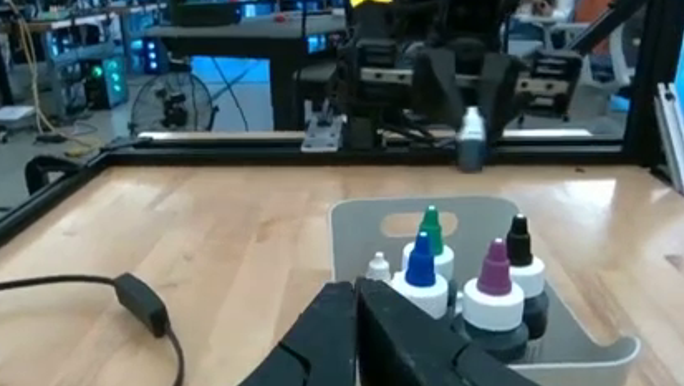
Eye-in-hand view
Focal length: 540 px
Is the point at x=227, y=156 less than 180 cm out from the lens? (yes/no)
Yes.
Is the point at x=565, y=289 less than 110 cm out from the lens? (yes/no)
Yes.
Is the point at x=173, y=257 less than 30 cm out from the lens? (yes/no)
No.
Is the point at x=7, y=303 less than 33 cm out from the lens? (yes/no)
No.
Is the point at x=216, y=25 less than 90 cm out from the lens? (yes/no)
No.
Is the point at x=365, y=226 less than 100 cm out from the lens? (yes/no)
Yes.
